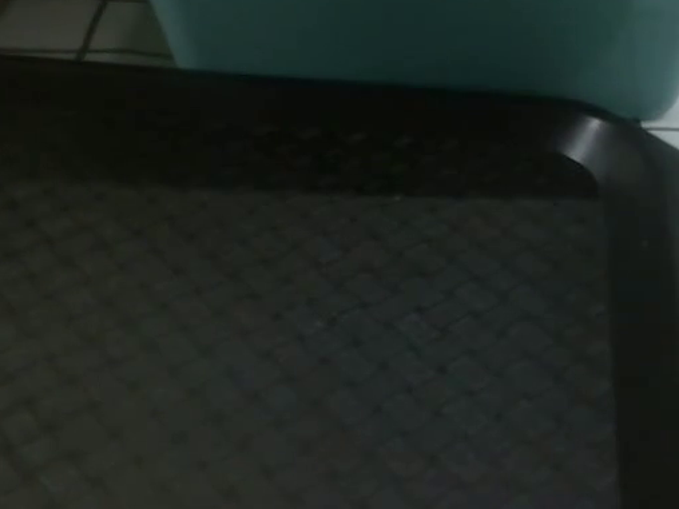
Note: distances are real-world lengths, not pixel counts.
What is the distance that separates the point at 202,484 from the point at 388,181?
0.129 metres

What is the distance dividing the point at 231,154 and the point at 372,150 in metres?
0.044

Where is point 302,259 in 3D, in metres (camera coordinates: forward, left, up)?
(0.355, 0.010, -0.002)

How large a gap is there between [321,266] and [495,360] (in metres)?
0.061

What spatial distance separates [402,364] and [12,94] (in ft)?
0.578

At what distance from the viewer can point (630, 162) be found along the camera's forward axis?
36.9cm

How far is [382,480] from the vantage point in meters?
0.291

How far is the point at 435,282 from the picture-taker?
346 millimetres

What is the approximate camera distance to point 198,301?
13.47 inches

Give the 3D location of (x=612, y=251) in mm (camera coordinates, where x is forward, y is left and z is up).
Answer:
(354, -81, 1)

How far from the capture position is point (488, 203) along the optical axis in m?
0.374

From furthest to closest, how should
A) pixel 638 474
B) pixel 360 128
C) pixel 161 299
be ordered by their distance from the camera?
1. pixel 360 128
2. pixel 161 299
3. pixel 638 474

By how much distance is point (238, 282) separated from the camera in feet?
1.141

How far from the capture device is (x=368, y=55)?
1.322ft

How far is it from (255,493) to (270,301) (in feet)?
0.222

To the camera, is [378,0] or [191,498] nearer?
[191,498]

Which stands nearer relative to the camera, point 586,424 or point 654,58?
point 586,424

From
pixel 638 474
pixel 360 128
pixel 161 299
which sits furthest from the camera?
pixel 360 128

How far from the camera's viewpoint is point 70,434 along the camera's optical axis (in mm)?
306

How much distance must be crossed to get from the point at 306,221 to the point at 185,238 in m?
0.036

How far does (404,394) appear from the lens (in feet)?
1.024

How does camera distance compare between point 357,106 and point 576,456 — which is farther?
point 357,106

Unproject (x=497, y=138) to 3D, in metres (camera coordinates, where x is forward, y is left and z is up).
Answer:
(0.396, -0.052, 0.038)
